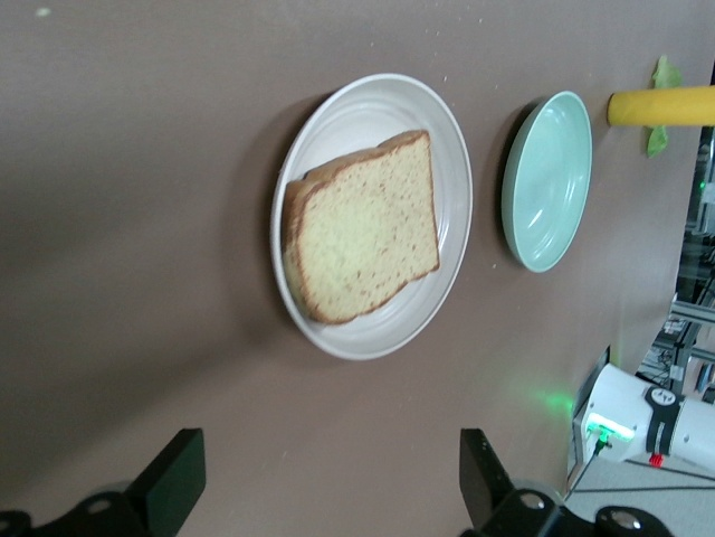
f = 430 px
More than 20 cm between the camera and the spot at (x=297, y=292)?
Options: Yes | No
Yes
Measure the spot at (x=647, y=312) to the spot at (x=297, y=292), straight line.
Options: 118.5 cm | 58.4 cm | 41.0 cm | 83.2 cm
118.5 cm
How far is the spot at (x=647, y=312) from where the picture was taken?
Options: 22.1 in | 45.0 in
45.0 in
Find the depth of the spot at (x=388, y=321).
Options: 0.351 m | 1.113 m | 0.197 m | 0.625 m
0.351 m
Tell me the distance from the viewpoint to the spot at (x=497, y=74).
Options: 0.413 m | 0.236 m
0.413 m
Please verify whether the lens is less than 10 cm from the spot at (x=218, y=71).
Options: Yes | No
No
